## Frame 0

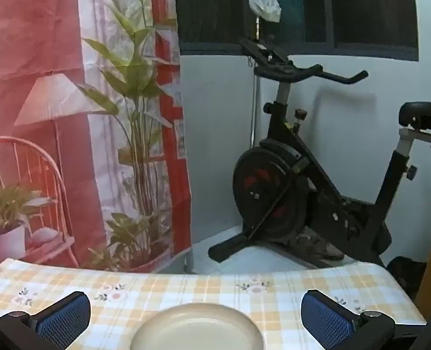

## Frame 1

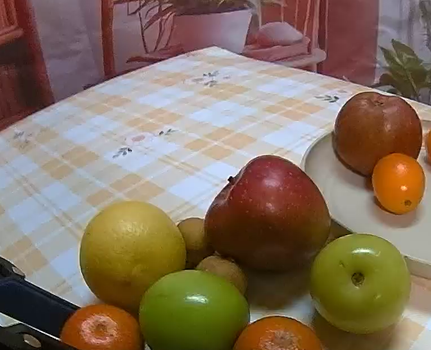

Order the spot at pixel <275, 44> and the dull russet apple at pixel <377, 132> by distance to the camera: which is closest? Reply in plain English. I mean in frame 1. Going with the dull russet apple at pixel <377, 132>.
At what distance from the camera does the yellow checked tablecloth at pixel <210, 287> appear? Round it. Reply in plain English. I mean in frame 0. Somewhere near 2 ft.
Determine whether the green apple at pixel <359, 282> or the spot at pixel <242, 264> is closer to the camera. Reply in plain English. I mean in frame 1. I'd say the green apple at pixel <359, 282>.
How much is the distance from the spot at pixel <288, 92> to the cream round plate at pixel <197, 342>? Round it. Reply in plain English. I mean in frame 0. It's about 4 ft.
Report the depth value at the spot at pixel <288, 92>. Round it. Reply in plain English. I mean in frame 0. About 4 ft from the camera.
